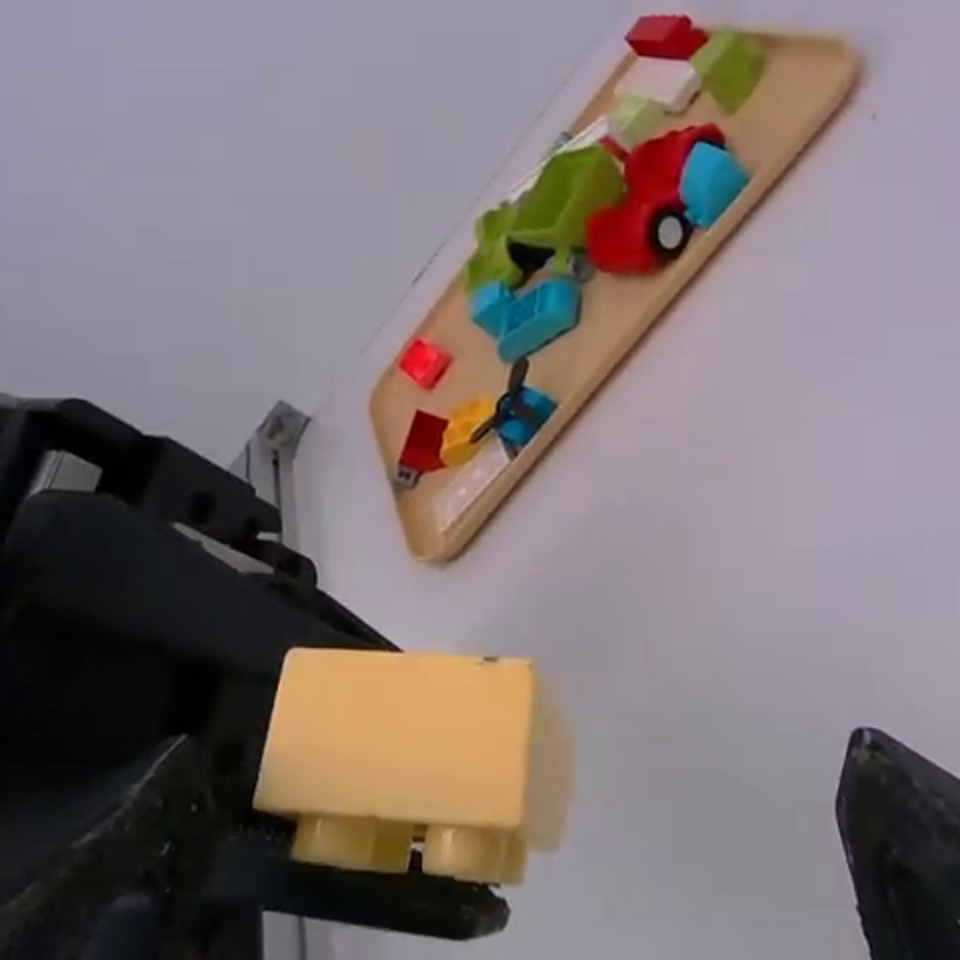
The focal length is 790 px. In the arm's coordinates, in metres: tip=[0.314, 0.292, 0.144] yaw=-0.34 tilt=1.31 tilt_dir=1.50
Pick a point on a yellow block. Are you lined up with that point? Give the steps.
Yellow block: at (403, 735)
Where the gripper would land if lowered vertically: (526, 776)
Gap right in the picture ≈ -0.005 m
Gap up in the picture ≈ 0.001 m
Picture right, in the arm's axes = (cos(yaw), sin(yaw)) = (cos(-0.34), sin(-0.34)) = (0.943, -0.333)
Picture up, in the arm's axes = (-sin(yaw), cos(yaw)) = (0.333, 0.943)
Move = gap right · picture right + gap up · picture up = -0.005 · (0.943, -0.333) + 0.001 · (0.333, 0.943) = (-0.004, 0.003) m
Goal = tip + move = (0.314, 0.292) + (-0.004, 0.003) = (0.310, 0.295) m
Length of the move = √((-0.004)² + 0.003²) = 0.005 m
Lined up (within 0.02 m)? 0.005 < 0.02, so yes
